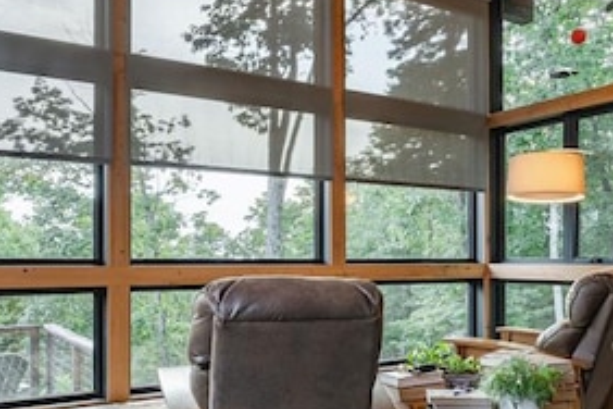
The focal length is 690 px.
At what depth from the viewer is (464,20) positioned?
21.9 ft

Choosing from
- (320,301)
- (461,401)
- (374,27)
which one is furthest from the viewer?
(374,27)

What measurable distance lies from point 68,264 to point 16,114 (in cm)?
104

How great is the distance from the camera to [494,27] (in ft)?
22.4

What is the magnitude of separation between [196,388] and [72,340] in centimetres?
282

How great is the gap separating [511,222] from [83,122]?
13.3 ft

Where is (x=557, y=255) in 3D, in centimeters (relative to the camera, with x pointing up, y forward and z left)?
(-47, 611, -228)

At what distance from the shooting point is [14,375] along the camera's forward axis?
15.1 feet

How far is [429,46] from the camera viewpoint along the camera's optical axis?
6489mm

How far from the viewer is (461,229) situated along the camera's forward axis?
6.77 m

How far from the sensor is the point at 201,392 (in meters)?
2.28

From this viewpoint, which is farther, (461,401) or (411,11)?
(411,11)

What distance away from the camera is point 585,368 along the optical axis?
11.0ft

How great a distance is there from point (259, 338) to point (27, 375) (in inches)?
130

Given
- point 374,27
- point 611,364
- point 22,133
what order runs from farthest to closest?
point 374,27 → point 22,133 → point 611,364

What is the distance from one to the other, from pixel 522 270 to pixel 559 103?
5.10 ft

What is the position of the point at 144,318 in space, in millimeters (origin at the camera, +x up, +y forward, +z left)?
(-849, 5032, 1183)

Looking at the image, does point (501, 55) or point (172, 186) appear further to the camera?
point (501, 55)

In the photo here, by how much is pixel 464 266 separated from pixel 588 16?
249cm

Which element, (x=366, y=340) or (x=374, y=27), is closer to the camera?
(x=366, y=340)

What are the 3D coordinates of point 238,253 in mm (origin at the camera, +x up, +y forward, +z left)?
(-401, 5459, 538)

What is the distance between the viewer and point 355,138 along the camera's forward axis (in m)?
5.99

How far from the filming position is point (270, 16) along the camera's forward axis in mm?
5659
